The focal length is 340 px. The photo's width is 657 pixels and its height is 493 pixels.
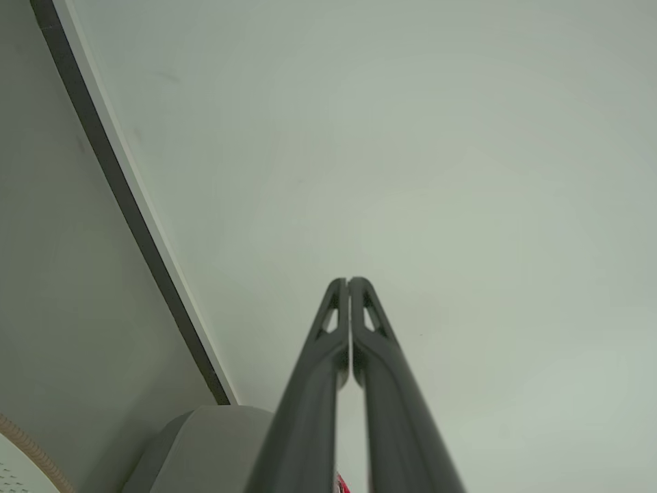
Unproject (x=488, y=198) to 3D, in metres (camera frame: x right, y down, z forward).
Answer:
(0.300, -0.089, 0.614)

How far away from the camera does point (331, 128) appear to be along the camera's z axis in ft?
1.914

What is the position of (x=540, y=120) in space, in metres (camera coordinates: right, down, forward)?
(0.356, -0.211, 0.544)

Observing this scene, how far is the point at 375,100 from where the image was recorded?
0.556 m

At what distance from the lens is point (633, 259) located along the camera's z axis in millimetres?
635

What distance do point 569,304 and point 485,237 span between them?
269 mm

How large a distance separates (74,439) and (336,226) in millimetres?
584

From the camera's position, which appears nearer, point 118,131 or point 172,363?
point 118,131

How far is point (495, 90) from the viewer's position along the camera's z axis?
0.531m

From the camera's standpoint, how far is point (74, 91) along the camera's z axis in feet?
1.935

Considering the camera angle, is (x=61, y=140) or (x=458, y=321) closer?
(x=61, y=140)

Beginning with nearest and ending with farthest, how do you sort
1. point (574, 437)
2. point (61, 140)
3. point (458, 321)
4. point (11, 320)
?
point (11, 320), point (61, 140), point (458, 321), point (574, 437)

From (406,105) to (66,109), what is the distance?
0.592 m

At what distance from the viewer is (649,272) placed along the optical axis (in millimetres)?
645

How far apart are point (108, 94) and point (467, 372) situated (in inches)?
38.37

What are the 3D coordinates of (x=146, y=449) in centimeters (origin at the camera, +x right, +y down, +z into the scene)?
(-37.4, 41.8, 66.4)

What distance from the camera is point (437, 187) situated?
0.614m

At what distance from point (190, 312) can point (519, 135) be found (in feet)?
2.530

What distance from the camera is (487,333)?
75.9 centimetres

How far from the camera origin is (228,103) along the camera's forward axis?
579mm

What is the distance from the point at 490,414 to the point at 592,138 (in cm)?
74.4

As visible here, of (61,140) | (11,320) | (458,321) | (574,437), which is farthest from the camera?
(574,437)
